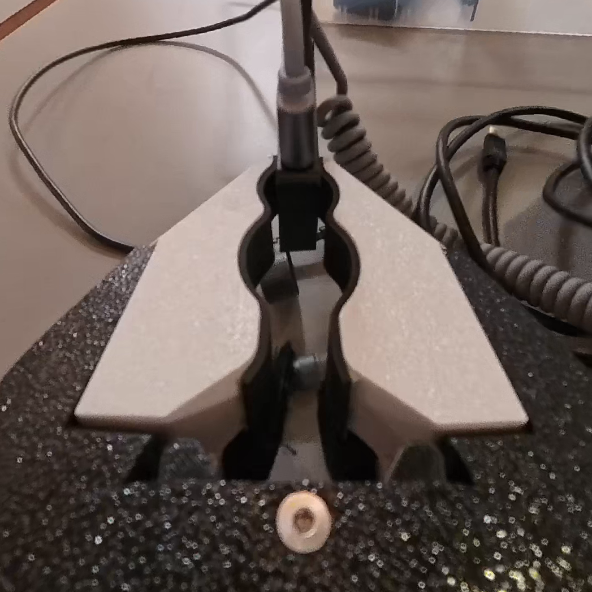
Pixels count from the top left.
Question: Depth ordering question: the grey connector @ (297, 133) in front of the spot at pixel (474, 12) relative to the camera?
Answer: yes

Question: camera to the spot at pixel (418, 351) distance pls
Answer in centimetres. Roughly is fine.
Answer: approximately 8 cm

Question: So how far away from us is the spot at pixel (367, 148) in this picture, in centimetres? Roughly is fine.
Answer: approximately 17 cm

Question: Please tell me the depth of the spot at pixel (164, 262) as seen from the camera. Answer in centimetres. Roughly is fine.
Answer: approximately 9 cm

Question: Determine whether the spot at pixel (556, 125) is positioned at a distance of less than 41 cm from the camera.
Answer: yes

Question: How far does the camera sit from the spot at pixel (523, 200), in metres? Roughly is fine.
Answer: approximately 0.22 m

